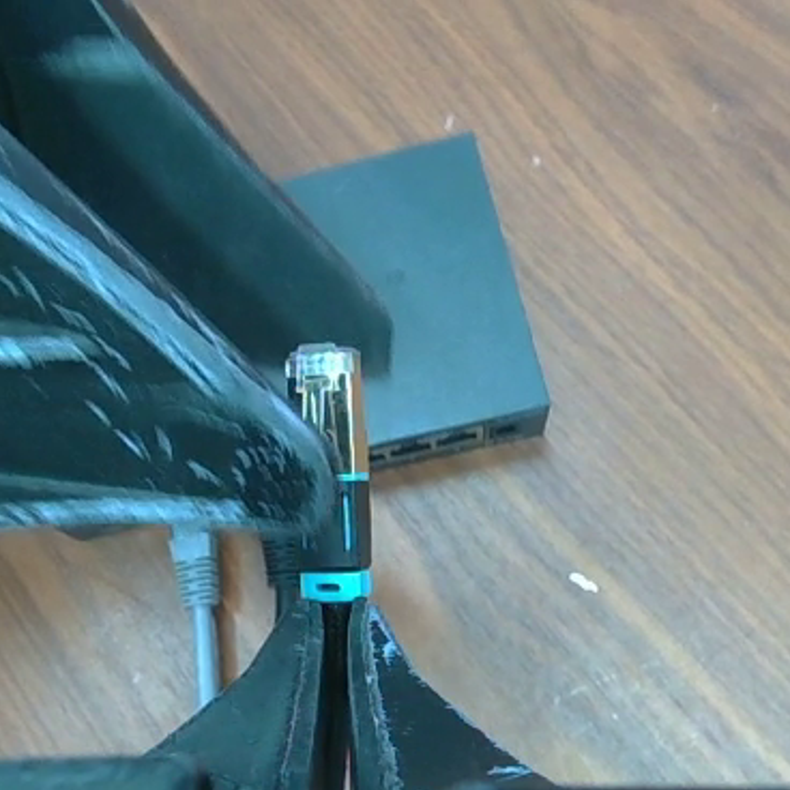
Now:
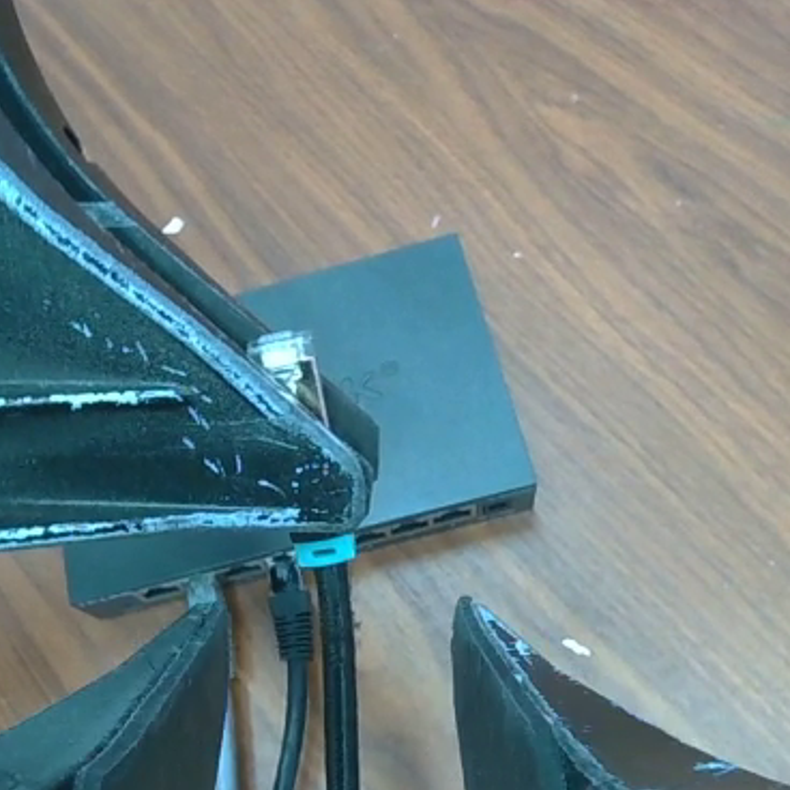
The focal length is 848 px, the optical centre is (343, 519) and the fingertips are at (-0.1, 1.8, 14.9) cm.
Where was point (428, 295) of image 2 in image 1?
[439, 201]
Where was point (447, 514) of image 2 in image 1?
[452, 436]
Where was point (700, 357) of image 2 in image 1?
[731, 277]
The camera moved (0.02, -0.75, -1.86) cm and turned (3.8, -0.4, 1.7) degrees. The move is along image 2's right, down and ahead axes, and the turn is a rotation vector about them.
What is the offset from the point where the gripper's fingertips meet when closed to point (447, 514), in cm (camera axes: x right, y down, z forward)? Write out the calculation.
In image 1: (452, 436)
Lens distortion: small
Without the rotation = (452, 436) rotated by (-3.8, 0.4, -1.7) degrees = (456, 489)
Parallax in y = 489 - 514 = -25 px
Pixels from centre = 489 - 519 = -30 px
Depth = (focal length × move down - pixels from centre × move ahead) / parallax = (848 × (-0.75) - (-30) × (-1.86)) / (-25) = (-636 - 55.8) / (-25) = -691.8 / (-25) = 27.7 cm
Right of the camera = (x - centre x) × depth / focal length = (447 - 343) × 27.7 / 848 = 3.4 cm
Down from the camera = (y - centre y) × depth / focal length = (514 - 519) × 27.7 / 848 = -0.2 cm
Offset = (right, down, depth) - fingertips = (3.4, -0.2, 27.7) - (-0.1, 1.8, 14.9) = (3.5, -2.0, 12.8) cm
Between the fingers? no
